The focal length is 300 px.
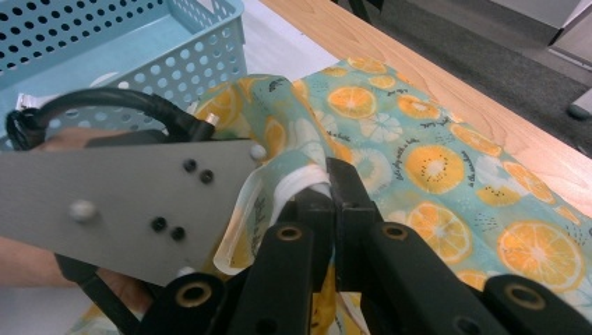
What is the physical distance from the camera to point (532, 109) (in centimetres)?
109.6

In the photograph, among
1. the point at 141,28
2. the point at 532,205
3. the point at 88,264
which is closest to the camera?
the point at 88,264

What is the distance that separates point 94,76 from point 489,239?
0.452 metres

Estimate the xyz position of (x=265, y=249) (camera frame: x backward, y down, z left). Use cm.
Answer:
(-6.5, 1.8, 0.6)

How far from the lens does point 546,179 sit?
28.3 cm

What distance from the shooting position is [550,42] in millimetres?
1237

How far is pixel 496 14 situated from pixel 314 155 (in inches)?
65.27

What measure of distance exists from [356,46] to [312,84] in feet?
0.386

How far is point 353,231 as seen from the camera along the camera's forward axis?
0.255 feet

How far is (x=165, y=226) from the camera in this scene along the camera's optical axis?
0.126 m

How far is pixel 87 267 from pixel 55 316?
0.538 feet

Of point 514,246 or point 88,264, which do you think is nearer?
point 88,264

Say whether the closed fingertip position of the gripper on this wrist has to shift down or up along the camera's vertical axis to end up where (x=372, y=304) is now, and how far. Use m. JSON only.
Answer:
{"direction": "down", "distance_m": 0.027}

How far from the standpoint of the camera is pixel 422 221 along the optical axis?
0.244 meters

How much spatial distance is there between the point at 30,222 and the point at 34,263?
0.062m

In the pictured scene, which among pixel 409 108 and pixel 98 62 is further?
pixel 98 62

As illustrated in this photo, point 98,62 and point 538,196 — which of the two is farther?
point 98,62

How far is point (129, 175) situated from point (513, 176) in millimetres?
293

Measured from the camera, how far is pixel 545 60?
121.3 cm

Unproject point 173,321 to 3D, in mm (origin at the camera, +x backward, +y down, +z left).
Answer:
(-50, 26, 20)

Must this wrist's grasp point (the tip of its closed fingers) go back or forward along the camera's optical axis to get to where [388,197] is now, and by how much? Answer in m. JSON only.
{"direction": "forward", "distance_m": 0.145}

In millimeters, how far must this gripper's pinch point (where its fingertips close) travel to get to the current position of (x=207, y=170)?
46

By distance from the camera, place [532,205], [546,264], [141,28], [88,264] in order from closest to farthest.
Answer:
[88,264], [546,264], [532,205], [141,28]

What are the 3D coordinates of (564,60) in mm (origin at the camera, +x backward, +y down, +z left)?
(-1207, -425, -1077)

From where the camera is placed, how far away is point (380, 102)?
12.31 inches

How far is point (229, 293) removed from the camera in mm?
62

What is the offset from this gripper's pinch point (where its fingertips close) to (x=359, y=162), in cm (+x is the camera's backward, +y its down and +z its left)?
(-16.3, -1.1, -4.9)
